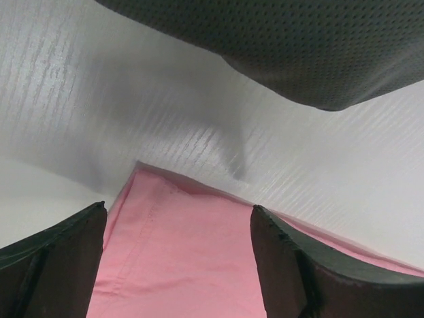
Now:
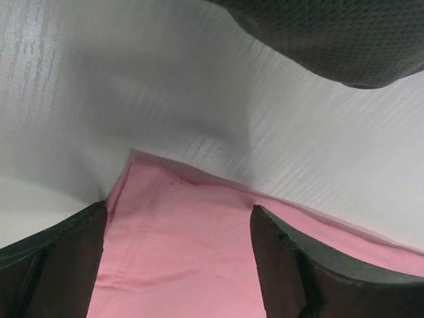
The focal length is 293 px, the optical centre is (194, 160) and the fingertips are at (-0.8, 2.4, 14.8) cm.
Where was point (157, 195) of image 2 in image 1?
[157, 203]
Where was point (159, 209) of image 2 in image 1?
[159, 216]
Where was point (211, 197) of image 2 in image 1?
[207, 206]
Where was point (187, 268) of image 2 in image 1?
[183, 276]
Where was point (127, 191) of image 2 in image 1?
[130, 199]
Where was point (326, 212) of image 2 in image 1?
[311, 223]
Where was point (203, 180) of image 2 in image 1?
[199, 190]
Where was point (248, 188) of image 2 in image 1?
[239, 198]
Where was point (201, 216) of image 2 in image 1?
[197, 224]
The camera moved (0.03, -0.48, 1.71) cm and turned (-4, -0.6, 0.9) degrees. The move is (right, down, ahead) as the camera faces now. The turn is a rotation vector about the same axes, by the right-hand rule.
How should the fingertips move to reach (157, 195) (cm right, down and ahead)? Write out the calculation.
Same point in image 1: (157, 203)
Lens distortion: small
With the camera's turn undone = (157, 203) rotated by (4, 0.6, -0.9) degrees = (161, 183)
Disparity in y = 183 − 195 = -12 px
Pixels from centre = 183 − 160 = 23 px
Depth = (focal length × move down − pixels from centre × move ahead) / disparity = (293 × (-0.48) − 23 × 1.71) / (-12) = (-140.64 − 39.33) / (-12) = -179.97 / (-12) = 15.0 cm
Right of the camera = (x − centre x) × depth / focal length = (157 − 194) × 15.0 / 293 = -1.9 cm
Down from the camera = (y − centre y) × depth / focal length = (195 − 160) × 15.0 / 293 = 1.8 cm
From the fingertips = (right, down, depth) − fingertips = (-1.9, 1.8, 15.0) − (-0.8, 2.4, 14.8) = (-1.1, -0.6, 0.2) cm
Between the fingers? maybe
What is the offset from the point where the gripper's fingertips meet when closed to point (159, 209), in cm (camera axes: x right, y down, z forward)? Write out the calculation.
Same point in image 1: (159, 216)
Lens distortion: small
With the camera's turn undone = (159, 216) rotated by (4, 0.6, -0.9) degrees = (163, 196)
Disparity in y = 196 − 209 = -13 px
Pixels from centre = 196 − 160 = 36 px
Depth = (focal length × move down − pixels from centre × move ahead) / disparity = (293 × (-0.48) − 36 × 1.71) / (-13) = (-140.64 − 61.56) / (-13) = -202.2 / (-13) = 15.6 cm
Right of the camera = (x − centre x) × depth / focal length = (159 − 194) × 15.6 / 293 = -1.9 cm
Down from the camera = (y − centre y) × depth / focal length = (209 − 160) × 15.6 / 293 = 2.6 cm
From the fingertips = (right, down, depth) − fingertips = (-1.9, 2.6, 15.6) − (-0.8, 2.4, 14.8) = (-1.1, 0.2, 0.8) cm
Between the fingers? yes
